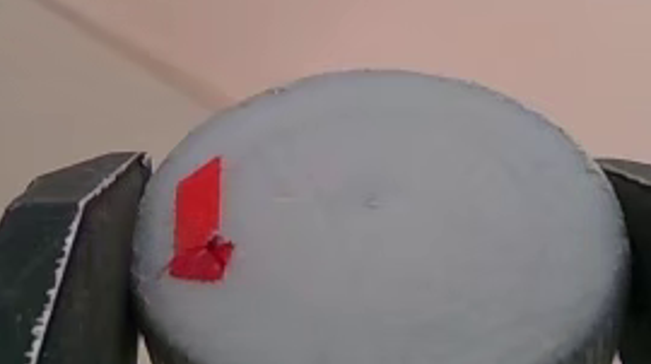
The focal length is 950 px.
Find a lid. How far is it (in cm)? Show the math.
Position in the image: (377, 266)
Edges: (133, 279), (625, 279)
Apparent span = 625 - 133 = 492 px
Actual span: about 4.4 cm
Distance from the camera = focal length * actual span / apparent span = 950 * 4.4 / 492 = 8.5 cm
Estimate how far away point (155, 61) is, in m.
0.439
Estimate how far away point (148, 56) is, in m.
0.443
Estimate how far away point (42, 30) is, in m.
0.458
